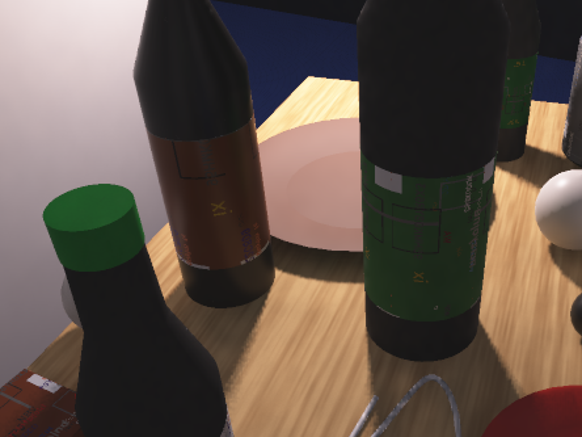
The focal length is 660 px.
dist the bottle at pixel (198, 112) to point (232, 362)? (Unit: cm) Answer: roughly 18.1 cm
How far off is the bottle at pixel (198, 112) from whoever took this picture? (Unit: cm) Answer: roughly 44.5 cm
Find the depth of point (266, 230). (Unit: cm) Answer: roughly 53.1 cm
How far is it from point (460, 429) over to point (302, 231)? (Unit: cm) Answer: roughly 24.4 cm
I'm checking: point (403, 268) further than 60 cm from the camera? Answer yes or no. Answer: no
